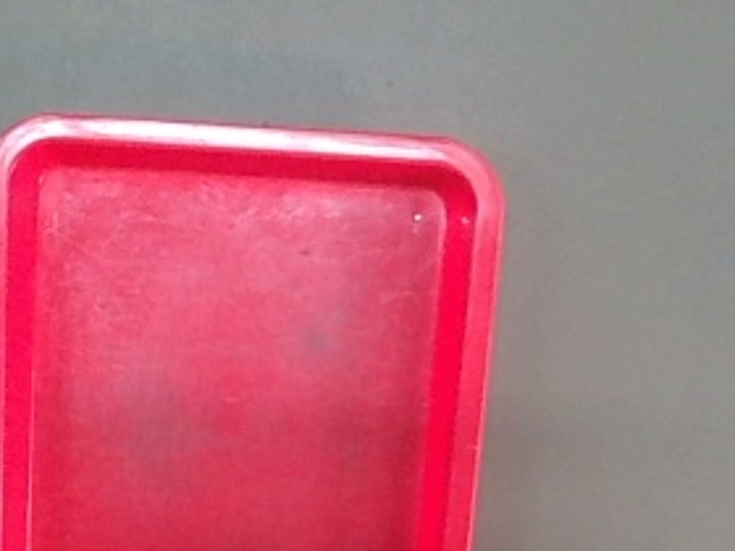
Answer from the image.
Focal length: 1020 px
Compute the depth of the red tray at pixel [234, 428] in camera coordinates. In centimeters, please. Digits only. 55.5
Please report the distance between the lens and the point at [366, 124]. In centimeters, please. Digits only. 55.8
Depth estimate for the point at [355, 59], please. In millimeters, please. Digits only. 556
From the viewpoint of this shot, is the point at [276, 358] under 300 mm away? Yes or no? no
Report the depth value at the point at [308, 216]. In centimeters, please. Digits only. 55.5
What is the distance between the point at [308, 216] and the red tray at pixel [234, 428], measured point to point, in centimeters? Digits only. 12.3
